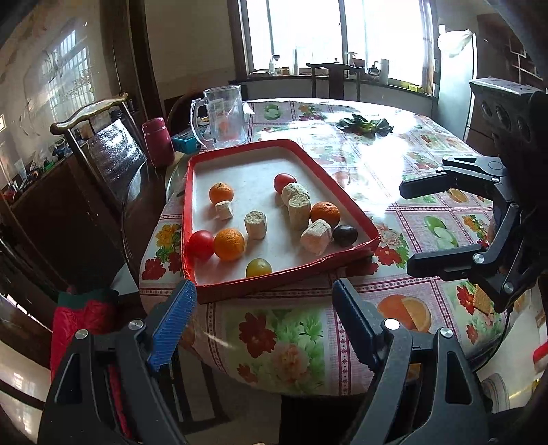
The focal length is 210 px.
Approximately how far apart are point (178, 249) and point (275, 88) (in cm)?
170.9

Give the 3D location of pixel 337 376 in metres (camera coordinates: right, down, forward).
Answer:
(0.063, 0.127, 0.136)

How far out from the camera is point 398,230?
0.241 m

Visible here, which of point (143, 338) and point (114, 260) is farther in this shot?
point (114, 260)

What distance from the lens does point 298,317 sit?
0.582 ft

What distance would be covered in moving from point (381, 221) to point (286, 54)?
1.838 m

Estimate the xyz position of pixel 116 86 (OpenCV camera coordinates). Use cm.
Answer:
(-113.7, -106.9, 106.4)

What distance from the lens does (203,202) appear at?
1.040ft

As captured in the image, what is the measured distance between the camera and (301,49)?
132.0 centimetres

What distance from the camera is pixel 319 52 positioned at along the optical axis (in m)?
1.318

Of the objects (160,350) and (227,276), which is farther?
(227,276)

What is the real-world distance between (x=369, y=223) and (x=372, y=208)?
0.073m

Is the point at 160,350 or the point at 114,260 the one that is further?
the point at 114,260

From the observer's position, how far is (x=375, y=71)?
49.39 inches

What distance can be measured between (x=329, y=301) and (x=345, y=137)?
44.1 centimetres

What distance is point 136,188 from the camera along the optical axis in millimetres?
454

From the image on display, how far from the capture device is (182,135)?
1.644 ft
